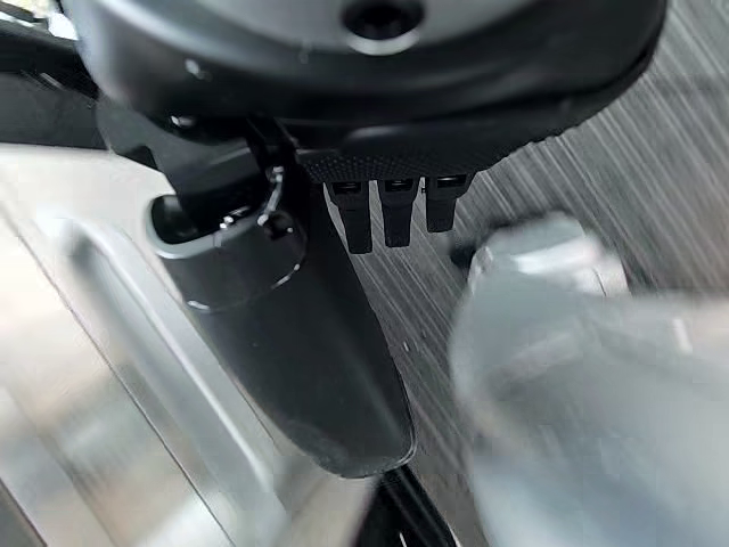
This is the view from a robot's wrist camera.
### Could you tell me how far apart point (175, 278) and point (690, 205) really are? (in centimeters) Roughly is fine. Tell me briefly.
Approximately 72 cm.

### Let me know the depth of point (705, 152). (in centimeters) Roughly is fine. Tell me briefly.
Approximately 51 cm.

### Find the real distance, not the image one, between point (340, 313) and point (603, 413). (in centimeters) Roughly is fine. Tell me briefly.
About 17 cm.

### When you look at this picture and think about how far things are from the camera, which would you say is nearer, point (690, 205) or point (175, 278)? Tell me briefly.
Point (175, 278), it seems.

